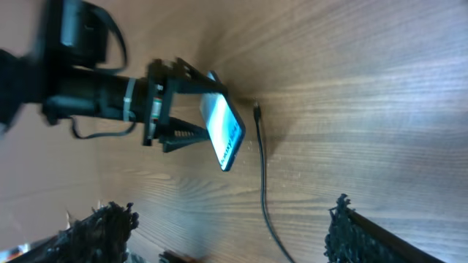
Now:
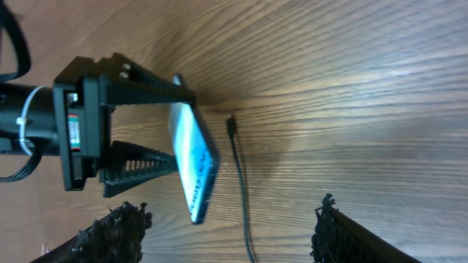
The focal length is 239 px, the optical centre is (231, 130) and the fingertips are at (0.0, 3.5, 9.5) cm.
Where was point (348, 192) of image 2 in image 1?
[343, 168]
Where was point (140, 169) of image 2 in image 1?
[187, 138]
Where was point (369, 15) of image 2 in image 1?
[369, 30]
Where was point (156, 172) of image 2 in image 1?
[197, 139]
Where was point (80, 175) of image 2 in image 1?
[151, 136]
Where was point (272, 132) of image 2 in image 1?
[288, 119]
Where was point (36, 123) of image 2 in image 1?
[135, 101]
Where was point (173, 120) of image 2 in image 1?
[206, 105]
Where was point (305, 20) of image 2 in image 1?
[320, 31]
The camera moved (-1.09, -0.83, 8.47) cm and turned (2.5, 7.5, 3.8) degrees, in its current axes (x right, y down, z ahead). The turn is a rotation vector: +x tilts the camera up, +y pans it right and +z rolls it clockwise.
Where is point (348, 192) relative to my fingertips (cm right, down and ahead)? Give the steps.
Match in image 1: (343, 168)
Lens distortion: small
Without the rotation = (343, 168) rotated by (-2.5, -7.5, -3.8) degrees = (310, 170)
Disparity in x = 310 - 348 = -38 px
Pixels from centre = 310 - 231 = 79 px
Depth = (focal length * move right - pixels from centre * move ahead) / disparity = (239 * (-1.09) - 79 * 8.47) / (-38) = (-260.51 - 669.13) / (-38) = -929.64 / (-38) = 24.5 cm
Right of the camera = (x - centre x) * depth / focal length = (348 - 231) * 24.5 / 239 = 12.0 cm
Down from the camera = (y - centre y) * depth / focal length = (192 - 130) * 24.5 / 239 = 6.4 cm
From the fingertips = (right, down, depth) - fingertips = (12.0, 6.4, 24.5) - (0.0, 3.5, 9.5) = (12.0, 2.9, 15.0) cm
Between the fingers? no
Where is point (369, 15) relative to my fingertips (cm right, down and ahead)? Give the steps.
Match in image 1: (369, 30)
Lens distortion: small
Without the rotation = (369, 30) rotated by (-2.5, -7.5, -3.8) degrees = (322, 40)
Disparity in x = 322 - 369 = -47 px
Pixels from centre = 322 - 231 = 91 px
Depth = (focal length * move right - pixels from centre * move ahead) / disparity = (239 * (-1.09) - 91 * 8.47) / (-47) = (-260.51 - 770.77) / (-47) = -1031.28 / (-47) = 21.9 cm
Right of the camera ≈ 12.8 cm
Down from the camera ≈ -10.7 cm
From the fingertips = (right, down, depth) - fingertips = (12.8, -10.7, 21.9) - (0.0, 3.5, 9.5) = (12.8, -14.2, 12.4) cm
Between the fingers? no
